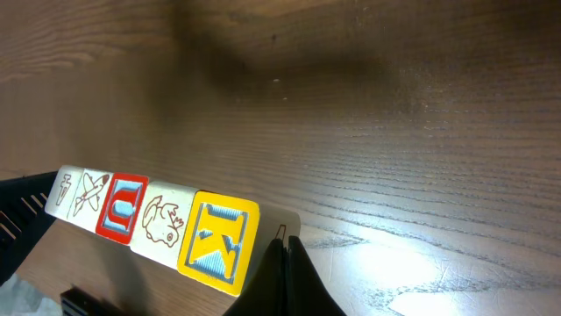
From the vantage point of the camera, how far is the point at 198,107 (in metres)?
0.290

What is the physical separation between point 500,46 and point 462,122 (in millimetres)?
46

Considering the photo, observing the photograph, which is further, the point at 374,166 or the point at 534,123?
the point at 374,166

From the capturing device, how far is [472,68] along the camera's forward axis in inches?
6.58

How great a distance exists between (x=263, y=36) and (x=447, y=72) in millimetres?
143

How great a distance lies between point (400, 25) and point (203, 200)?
168 millimetres

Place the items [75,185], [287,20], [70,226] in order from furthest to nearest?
[70,226] → [287,20] → [75,185]

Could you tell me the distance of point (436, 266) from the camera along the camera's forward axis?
0.192 m

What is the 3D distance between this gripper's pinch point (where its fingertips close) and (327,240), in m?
0.148

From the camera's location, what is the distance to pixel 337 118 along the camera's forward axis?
21.5 cm

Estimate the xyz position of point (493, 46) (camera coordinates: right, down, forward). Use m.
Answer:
(0.123, -0.063, 0.161)

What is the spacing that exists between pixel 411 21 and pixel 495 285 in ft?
0.572

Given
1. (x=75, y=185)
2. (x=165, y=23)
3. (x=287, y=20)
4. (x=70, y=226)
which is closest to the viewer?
(x=75, y=185)

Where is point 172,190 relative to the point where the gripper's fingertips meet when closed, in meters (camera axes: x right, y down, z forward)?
(-0.043, -0.021, 0.022)

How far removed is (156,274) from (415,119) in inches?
14.13

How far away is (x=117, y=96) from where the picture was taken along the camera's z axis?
36.3 cm

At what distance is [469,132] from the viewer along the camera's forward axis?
173 mm

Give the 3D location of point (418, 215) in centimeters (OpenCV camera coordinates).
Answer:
(9.6, 4.0, 19.4)

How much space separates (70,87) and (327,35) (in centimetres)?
41.1

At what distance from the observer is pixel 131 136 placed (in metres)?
0.358

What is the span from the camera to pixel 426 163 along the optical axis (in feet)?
0.614

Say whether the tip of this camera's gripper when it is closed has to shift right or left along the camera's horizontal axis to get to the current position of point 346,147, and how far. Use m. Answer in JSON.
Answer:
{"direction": "right", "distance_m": 0.052}

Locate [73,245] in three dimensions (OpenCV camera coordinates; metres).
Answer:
(-0.363, 0.157, 0.498)

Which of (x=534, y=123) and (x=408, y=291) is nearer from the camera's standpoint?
(x=534, y=123)

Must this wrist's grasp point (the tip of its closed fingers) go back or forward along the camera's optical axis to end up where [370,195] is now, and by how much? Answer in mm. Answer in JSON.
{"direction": "forward", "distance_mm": 115}

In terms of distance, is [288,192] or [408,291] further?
[288,192]

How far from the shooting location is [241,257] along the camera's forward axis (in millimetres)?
88
